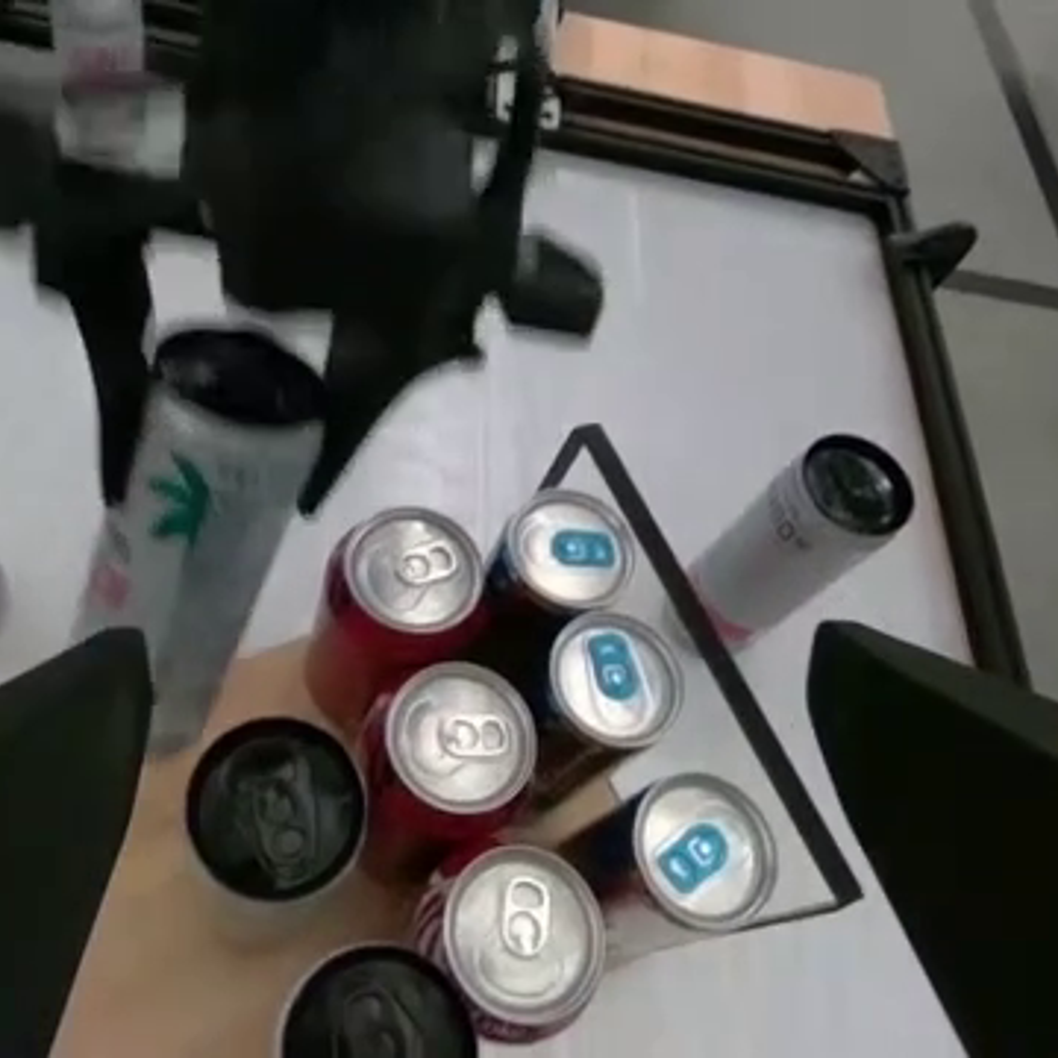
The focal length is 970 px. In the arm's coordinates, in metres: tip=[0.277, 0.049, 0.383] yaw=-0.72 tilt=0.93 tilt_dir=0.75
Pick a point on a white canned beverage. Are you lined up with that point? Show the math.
White canned beverage: at (195, 515)
Spot straight below the gripper: (331, 950)
Offset right in the picture ≈ -0.048 m
Offset up in the picture ≈ 0.107 m
Picture right, in the arm's axes = (cos(yaw), sin(yaw)) = (cos(-0.72), sin(-0.72)) = (0.752, -0.659)
Picture up, in the arm's axes = (-sin(yaw), cos(yaw)) = (0.659, 0.752)
Move = offset right × picture right + offset up × picture up = -0.048 × (0.752, -0.659) + 0.107 × (0.659, 0.752) = (0.034, 0.112) m
New position = tip + move = (0.277, 0.049) + (0.034, 0.112) = (0.311, 0.161) m
Length of the move = √(0.034² + 0.112²) = 0.117 m
Lined up (within 0.02 m)? 0.117 ≥ 0.02, so no
